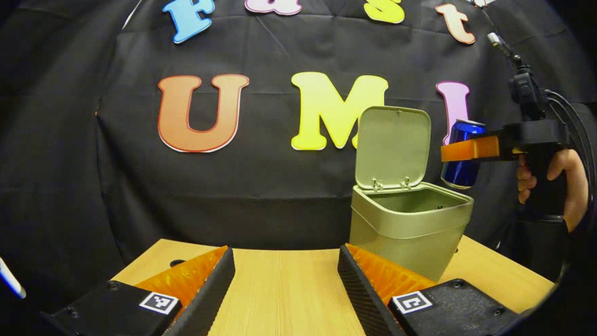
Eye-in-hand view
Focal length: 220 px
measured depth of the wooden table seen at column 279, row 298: 0.387 m
